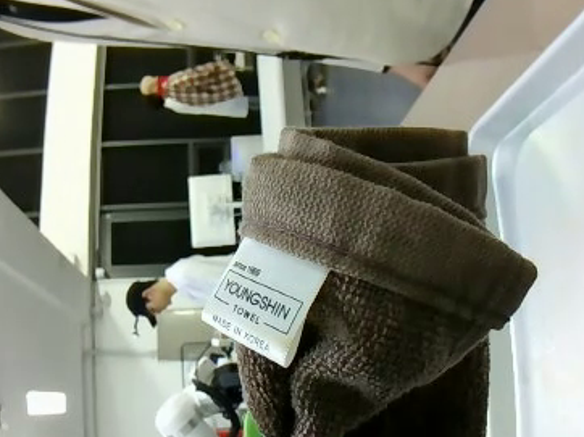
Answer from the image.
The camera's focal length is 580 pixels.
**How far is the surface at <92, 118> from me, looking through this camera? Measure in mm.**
Maybe 5233mm.

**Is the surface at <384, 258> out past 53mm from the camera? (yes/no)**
Yes.

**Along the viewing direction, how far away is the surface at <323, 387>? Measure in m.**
0.111m, roughly.

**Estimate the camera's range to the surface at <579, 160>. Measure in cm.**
It's roughly 40.3cm from the lens.

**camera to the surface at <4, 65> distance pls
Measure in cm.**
Depth: 520.0cm.

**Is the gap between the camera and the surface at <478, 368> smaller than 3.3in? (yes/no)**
No.

